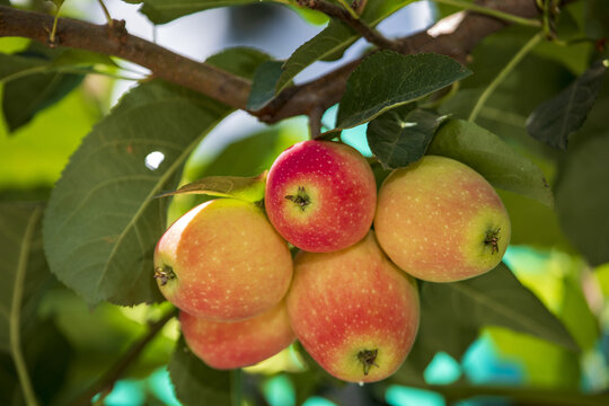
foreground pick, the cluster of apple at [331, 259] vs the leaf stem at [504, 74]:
The cluster of apple
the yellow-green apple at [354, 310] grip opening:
0.041 m
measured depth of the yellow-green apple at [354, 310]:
0.278 m
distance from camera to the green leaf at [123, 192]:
0.324 m
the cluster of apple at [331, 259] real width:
0.099 m
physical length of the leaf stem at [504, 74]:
0.039 m
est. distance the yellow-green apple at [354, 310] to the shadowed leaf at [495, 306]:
0.082 m
